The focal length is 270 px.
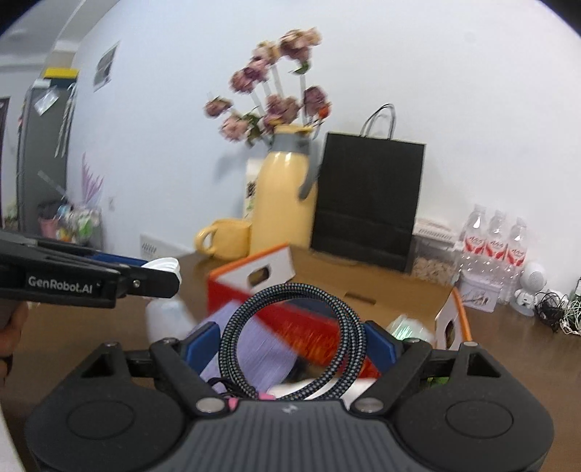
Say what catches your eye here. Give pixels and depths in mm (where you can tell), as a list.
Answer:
- box (381, 287): 468 mm
- coiled braided cable (291, 338)

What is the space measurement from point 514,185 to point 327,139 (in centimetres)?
51.7

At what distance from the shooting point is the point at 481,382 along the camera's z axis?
2.17 inches

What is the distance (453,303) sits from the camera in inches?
14.64

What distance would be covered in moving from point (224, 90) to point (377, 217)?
2.473ft

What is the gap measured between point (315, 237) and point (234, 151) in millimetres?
469

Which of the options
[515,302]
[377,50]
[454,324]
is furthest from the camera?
[377,50]

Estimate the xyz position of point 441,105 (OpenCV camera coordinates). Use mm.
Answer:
(400, -417, 548)

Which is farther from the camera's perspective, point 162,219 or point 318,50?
point 162,219

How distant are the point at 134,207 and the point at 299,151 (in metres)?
1.126

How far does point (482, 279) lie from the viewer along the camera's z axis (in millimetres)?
508

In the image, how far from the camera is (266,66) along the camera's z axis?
19.79 inches

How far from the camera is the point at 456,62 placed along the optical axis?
481 mm

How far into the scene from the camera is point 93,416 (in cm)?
4.1

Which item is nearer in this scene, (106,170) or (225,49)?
(225,49)

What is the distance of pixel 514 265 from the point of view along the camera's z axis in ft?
1.650

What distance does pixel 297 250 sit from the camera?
527 millimetres

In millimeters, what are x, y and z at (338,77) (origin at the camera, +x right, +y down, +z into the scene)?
(142, -551, 657)
